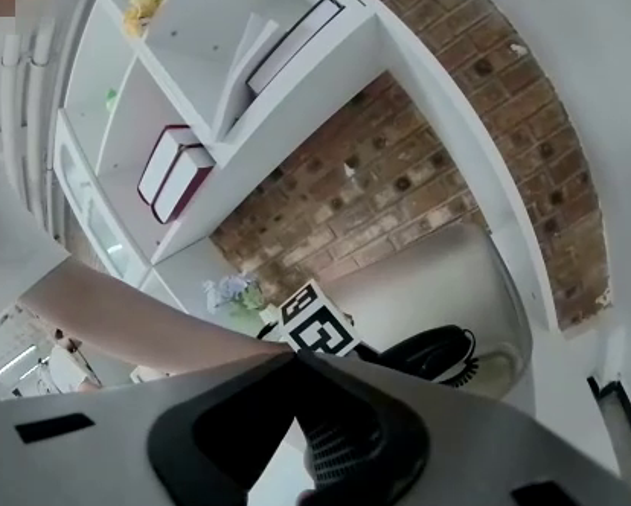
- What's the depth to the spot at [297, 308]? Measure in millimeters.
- 256 mm.
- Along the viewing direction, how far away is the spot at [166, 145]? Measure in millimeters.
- 312 mm.
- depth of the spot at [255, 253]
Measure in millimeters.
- 786 mm.
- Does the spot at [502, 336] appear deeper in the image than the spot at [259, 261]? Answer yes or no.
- No.
